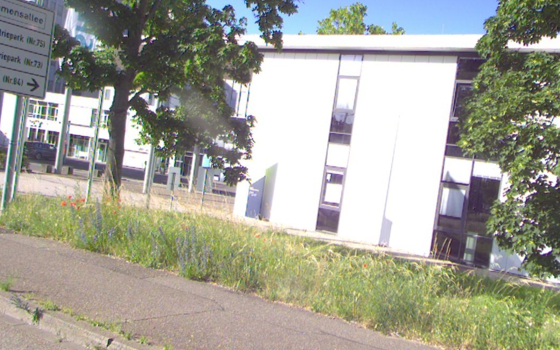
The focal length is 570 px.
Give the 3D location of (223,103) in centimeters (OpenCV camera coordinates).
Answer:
(-164, -203, 1702)

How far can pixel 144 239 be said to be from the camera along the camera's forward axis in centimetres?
911

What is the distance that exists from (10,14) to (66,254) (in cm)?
548

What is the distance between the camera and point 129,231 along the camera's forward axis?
348 inches

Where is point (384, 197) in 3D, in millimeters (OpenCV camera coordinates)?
(4337, 890, 22991)

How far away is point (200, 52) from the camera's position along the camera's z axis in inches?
514

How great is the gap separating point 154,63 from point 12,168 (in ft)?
82.8

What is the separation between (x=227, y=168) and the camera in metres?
15.0

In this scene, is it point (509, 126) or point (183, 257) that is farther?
point (509, 126)

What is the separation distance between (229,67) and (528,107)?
7673 mm

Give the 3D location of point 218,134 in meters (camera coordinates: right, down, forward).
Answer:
(-1.59, -1.01, 15.08)

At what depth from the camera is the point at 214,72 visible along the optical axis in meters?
14.4

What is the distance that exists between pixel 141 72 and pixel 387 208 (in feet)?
39.6

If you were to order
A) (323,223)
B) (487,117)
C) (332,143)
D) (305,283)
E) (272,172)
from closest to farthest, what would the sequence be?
(305,283), (487,117), (332,143), (272,172), (323,223)

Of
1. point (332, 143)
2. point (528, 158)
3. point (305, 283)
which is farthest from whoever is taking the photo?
point (332, 143)

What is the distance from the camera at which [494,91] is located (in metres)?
10.4

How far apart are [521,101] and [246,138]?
25.4 feet

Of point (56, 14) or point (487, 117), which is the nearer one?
point (487, 117)

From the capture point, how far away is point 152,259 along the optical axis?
28.3 feet

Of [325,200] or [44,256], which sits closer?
[44,256]

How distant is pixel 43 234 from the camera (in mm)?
10319

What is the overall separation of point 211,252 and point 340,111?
1701 centimetres

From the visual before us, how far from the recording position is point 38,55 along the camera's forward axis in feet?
39.8
